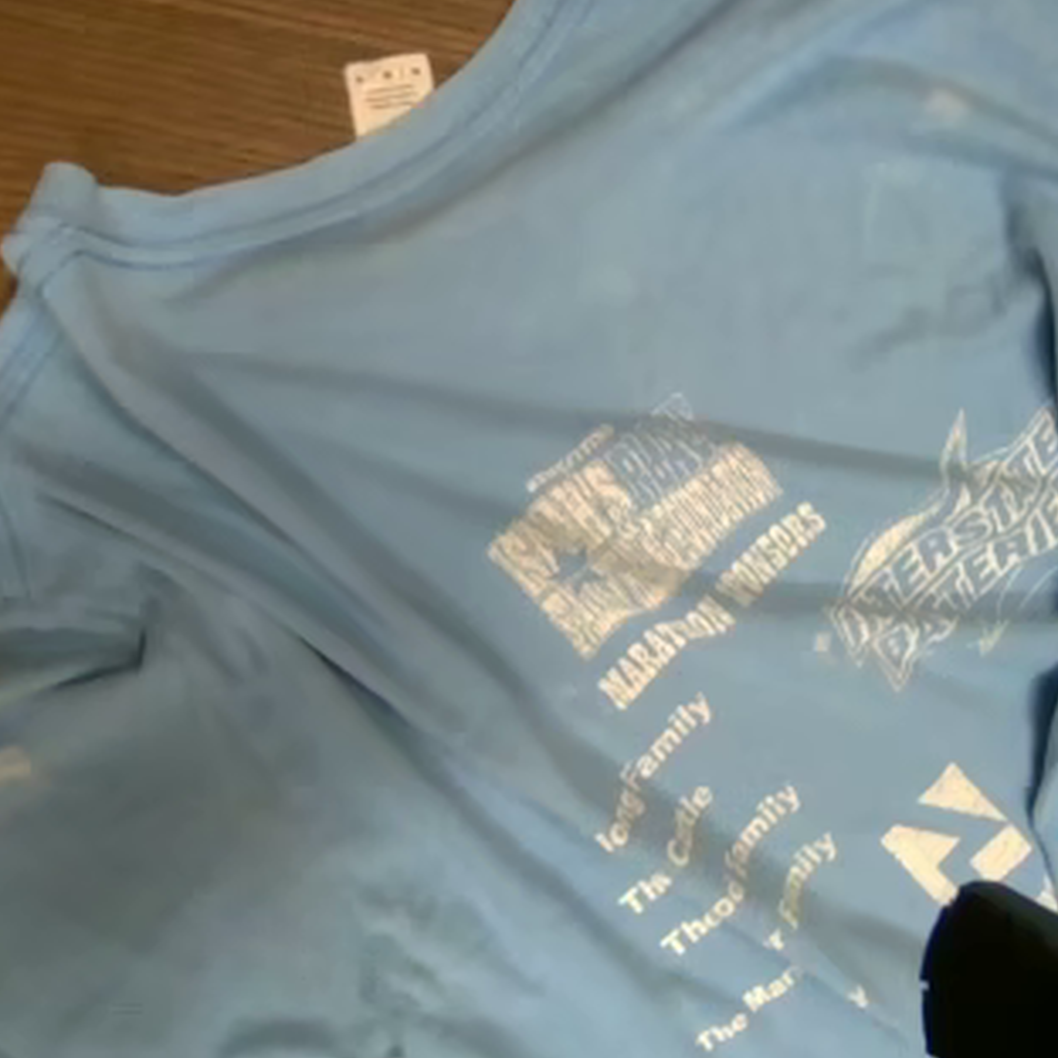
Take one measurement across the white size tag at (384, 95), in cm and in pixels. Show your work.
Real size ≈ 2.6 cm
Edges: (349, 101), (433, 87)
Apparent size = sqrt((433 - 349)^2 + (101 - 87)^2) = 85 px
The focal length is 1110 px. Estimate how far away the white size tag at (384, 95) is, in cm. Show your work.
Distance from the camera = focal length * real size / apparent size = 1110 * 2.6 / 85 = 34.0 cm
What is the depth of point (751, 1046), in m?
0.35
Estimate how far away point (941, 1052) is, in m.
0.09
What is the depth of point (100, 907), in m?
0.33
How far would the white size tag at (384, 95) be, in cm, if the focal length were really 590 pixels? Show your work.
Distance from the camera = focal length * real size / apparent size = 590 * 2.6 / 85 = 18.0 cm
